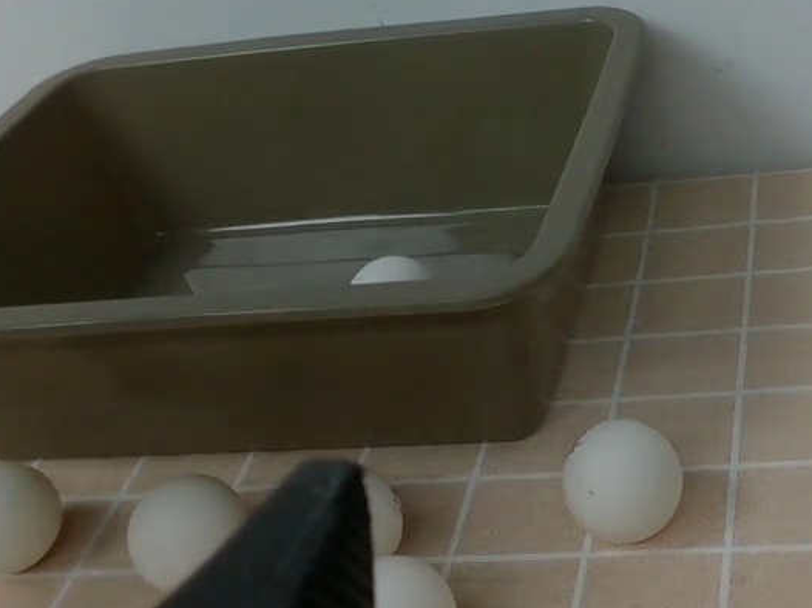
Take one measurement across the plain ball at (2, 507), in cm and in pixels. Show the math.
Physical span ≈ 3.9 cm
Edge pixels: (2, 462), (2, 573)
Apparent span = 573 - 462 = 111 px
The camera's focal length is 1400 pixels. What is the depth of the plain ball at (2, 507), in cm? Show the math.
Depth = focal length × physical span / apparent span = 1400 × 3.9 / 111 = 49.2 cm
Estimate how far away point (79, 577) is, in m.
0.509
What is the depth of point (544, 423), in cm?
53.1
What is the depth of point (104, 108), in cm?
68.9
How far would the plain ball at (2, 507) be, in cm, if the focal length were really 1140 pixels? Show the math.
Depth = focal length × physical span / apparent span = 1140 × 3.9 / 111 = 40.1 cm
